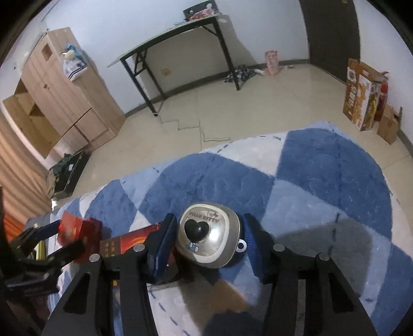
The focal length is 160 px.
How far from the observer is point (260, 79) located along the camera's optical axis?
134.2cm

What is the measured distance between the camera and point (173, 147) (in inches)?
43.37

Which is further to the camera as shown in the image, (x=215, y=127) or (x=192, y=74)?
(x=192, y=74)

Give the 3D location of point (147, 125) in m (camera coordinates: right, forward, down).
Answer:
(-0.581, 1.420, -0.483)

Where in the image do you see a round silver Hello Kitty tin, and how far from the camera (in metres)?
(208,237), 0.112 metres

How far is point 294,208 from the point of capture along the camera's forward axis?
122mm

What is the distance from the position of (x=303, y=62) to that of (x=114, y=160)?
7.902 ft

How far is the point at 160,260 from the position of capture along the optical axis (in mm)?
76

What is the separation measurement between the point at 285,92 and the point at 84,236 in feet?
4.843

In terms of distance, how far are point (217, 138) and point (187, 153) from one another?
216 millimetres

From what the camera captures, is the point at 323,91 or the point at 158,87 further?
the point at 158,87

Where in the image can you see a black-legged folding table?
[180,33]

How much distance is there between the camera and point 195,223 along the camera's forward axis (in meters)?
0.117

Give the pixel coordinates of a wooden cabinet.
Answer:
(64, 98)

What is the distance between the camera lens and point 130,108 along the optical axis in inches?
65.60

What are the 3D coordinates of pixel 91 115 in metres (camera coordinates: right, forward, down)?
(-1.175, 1.211, -0.607)

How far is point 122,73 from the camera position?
1.302m

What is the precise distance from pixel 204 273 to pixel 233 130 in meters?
0.992

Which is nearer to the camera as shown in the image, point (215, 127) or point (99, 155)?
point (215, 127)

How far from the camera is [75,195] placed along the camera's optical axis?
1.197m
